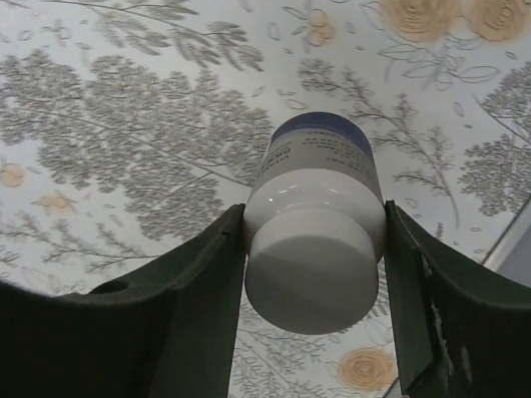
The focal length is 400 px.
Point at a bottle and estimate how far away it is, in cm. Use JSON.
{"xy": [315, 212], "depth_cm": 10.8}
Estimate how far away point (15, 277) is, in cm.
24.7
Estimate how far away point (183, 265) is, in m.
0.088
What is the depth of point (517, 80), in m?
0.207
